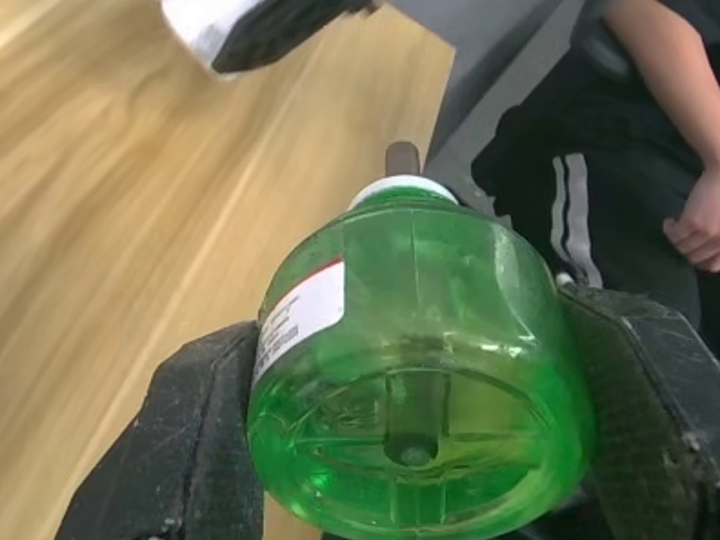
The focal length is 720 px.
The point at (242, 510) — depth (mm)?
84 millimeters

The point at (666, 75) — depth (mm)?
905 millimeters

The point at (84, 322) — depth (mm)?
264 millimeters

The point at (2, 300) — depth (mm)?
253 millimeters

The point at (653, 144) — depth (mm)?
990 millimeters

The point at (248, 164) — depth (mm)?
355 millimeters

